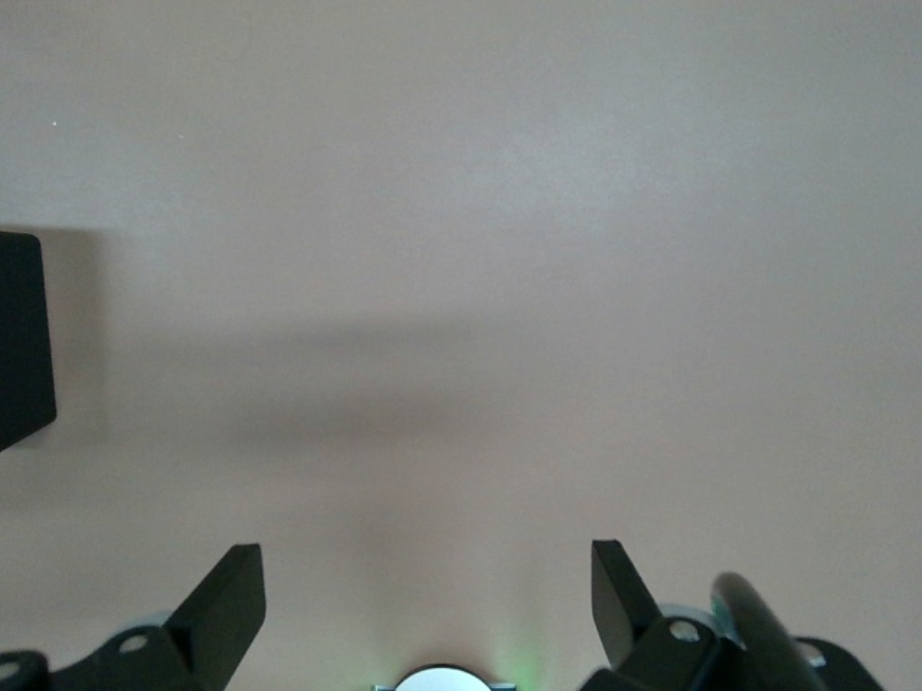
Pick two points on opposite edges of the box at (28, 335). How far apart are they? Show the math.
True size ≈ 22.9 cm
Endpoints: (28, 233), (28, 436)
Apparent size = 436 − 233 = 203 px
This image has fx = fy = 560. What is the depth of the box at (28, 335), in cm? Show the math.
Distance from the camera = focal length × true size / apparent size = 560 × 22.9 / 203 = 63.2 cm
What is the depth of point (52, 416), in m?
0.67
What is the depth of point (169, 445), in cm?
67.9
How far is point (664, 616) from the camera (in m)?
0.12
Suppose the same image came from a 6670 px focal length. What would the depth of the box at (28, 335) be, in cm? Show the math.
Distance from the camera = focal length × true size / apparent size = 6670 × 22.9 / 203 = 752.4 cm
